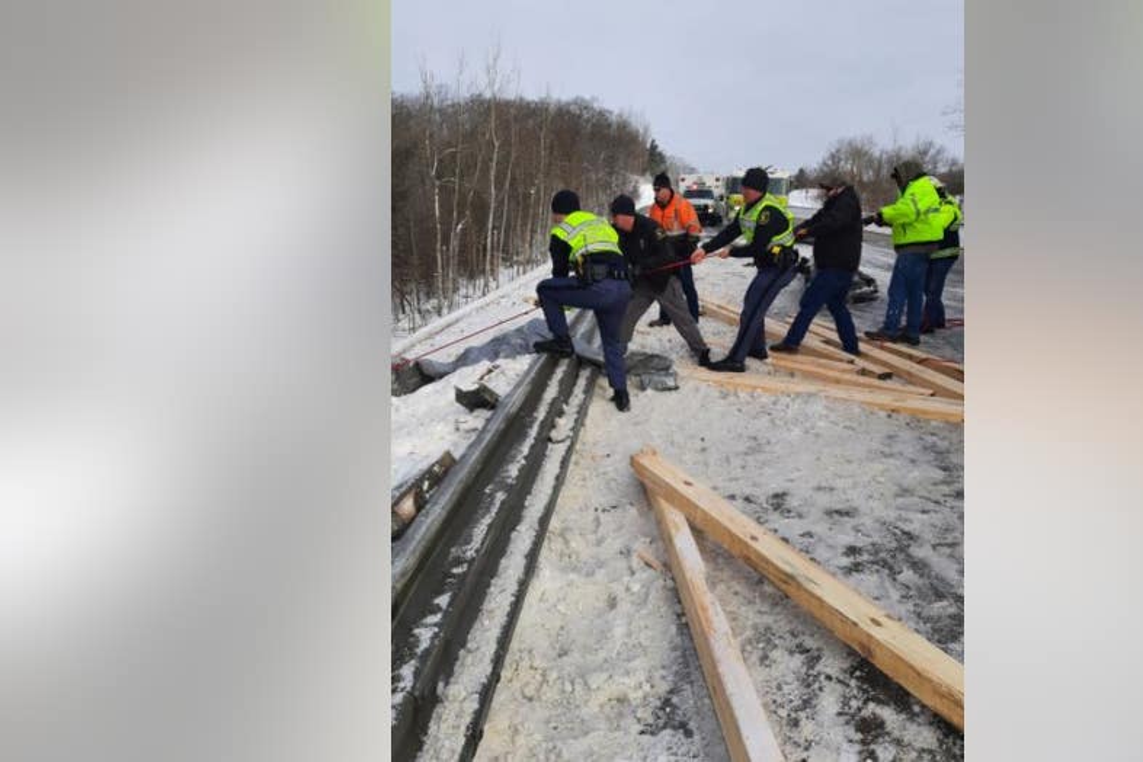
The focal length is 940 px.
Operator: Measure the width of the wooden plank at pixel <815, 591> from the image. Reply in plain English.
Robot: Best guess: 16 centimeters.
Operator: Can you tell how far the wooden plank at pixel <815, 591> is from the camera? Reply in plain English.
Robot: Around 345 centimeters.
